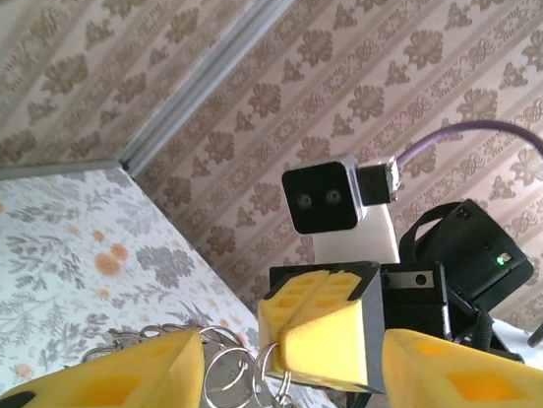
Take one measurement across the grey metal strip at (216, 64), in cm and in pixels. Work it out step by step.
Real size ~ 5.1 cm
Edge pixels: (207, 56), (227, 74)
Size in the image = sqrt((227 - 207)**2 + (74 - 56)**2) = 27 px
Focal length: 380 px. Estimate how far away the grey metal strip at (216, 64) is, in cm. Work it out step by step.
Distance from the camera = focal length * real size / size in the image = 380 * 5.1 / 27 = 71.8 cm
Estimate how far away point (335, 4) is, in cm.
69.6
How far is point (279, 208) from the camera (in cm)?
78.3
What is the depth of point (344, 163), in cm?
21.3
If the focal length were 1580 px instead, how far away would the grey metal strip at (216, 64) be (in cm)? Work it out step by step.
Distance from the camera = focal length * real size / size in the image = 1580 * 5.1 / 27 = 298.4 cm
